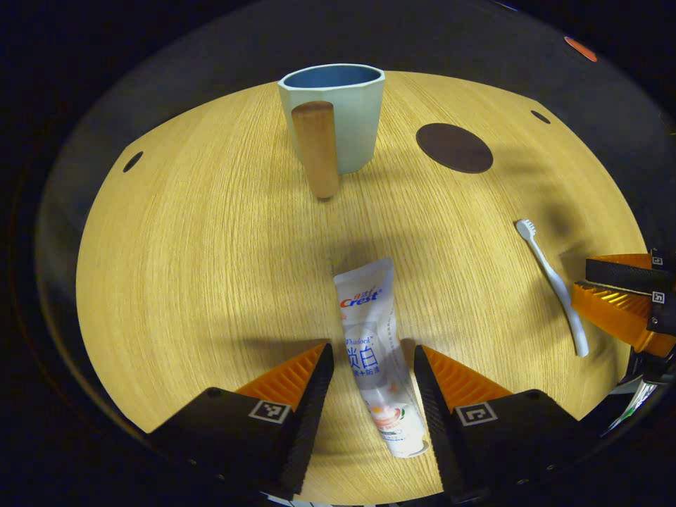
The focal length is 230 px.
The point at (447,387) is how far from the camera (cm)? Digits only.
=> 6.3
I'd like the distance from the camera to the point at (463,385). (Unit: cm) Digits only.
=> 6.1
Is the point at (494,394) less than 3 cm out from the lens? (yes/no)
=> No
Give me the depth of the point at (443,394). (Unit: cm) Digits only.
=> 5.9
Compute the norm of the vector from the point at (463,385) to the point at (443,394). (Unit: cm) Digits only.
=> 1.0
